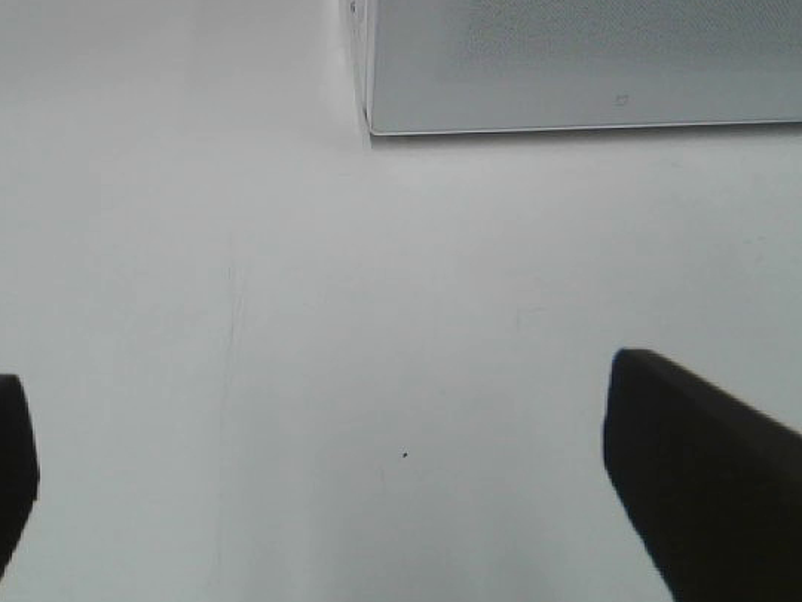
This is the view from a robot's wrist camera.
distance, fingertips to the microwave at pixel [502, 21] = 16 inches.
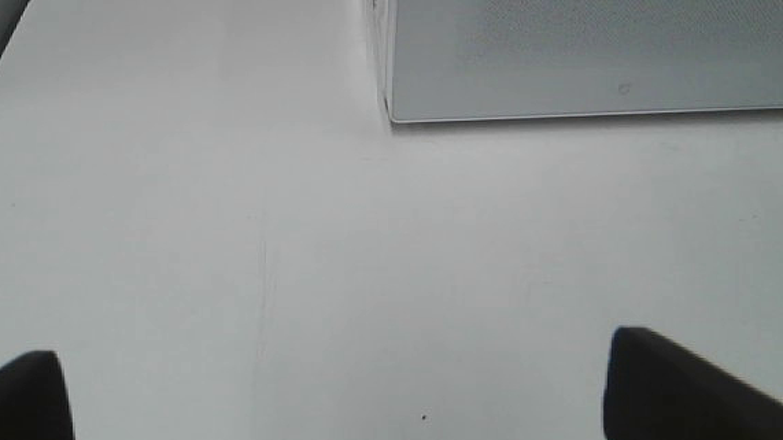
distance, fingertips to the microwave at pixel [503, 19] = 16 inches.
